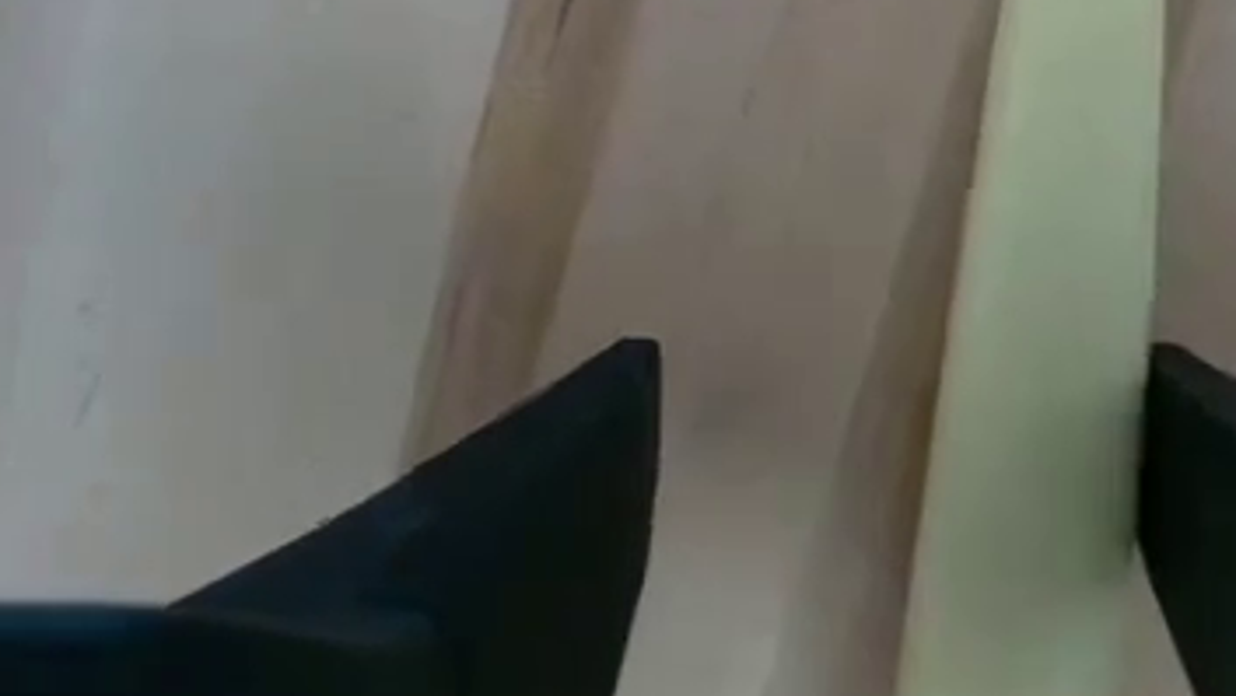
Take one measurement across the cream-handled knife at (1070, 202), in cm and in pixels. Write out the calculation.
Physical size ≈ 1.6 cm
Endpoints: (976, 191), (1153, 212)
Size in pixels = √((1153 − 976)² + (212 − 191)²) = 178 px
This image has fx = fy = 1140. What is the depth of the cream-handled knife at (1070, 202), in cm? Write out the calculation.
Distance from the camera = focal length × physical size / size in pixels = 1140 × 1.6 / 178 = 10.2 cm
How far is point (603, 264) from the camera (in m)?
0.113
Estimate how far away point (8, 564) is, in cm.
12.5
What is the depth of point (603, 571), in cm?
8.5
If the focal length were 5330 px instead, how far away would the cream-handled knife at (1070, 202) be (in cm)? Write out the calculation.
Distance from the camera = focal length × physical size / size in pixels = 5330 × 1.6 / 178 = 47.9 cm
